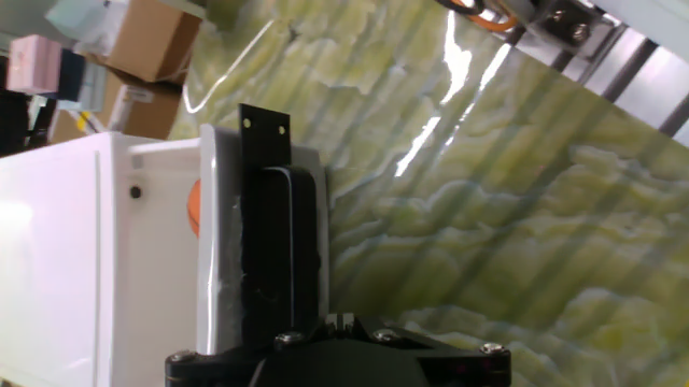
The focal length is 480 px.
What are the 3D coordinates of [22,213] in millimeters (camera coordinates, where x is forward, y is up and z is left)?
(352, -18, 235)

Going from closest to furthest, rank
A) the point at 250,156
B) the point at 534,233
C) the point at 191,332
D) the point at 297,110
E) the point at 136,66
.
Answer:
1. the point at 250,156
2. the point at 191,332
3. the point at 534,233
4. the point at 297,110
5. the point at 136,66

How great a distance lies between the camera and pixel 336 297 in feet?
1.421

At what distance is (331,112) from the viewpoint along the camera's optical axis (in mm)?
448

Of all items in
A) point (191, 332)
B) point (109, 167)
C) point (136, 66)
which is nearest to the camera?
point (109, 167)

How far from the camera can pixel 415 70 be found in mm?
398

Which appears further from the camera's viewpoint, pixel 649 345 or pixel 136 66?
pixel 136 66

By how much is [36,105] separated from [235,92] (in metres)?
2.080

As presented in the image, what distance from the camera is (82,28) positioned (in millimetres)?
1592

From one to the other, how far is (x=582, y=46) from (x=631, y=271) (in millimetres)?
146

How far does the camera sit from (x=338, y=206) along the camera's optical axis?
0.437 m

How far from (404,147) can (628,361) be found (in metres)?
0.213

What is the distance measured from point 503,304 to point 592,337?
0.058 meters

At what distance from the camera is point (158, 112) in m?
1.615

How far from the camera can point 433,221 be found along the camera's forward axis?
1.249 feet

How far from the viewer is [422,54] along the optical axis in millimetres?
395

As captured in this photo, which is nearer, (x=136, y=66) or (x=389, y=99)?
(x=389, y=99)

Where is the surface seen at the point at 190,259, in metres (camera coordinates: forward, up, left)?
(0.316, -0.046, 0.102)

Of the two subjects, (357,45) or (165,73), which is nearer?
(357,45)

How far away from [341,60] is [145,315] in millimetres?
271

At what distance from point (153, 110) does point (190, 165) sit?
1419 mm

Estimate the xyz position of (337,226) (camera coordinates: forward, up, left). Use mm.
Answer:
(436, -33, 9)

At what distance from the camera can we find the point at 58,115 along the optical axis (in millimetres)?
1796
